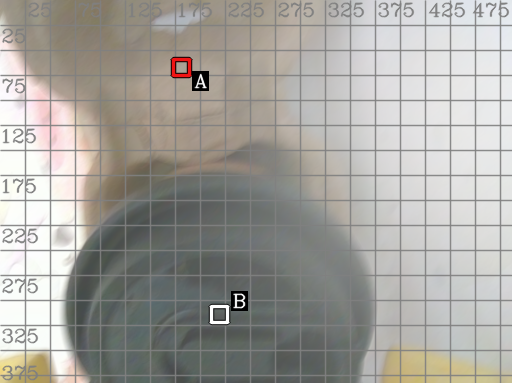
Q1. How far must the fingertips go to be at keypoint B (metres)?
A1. 0.013m

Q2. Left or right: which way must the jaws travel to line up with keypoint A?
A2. left

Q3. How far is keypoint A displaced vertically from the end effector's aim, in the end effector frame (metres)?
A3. up by 0.058m

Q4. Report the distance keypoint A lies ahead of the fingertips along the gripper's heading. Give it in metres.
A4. 0.074m

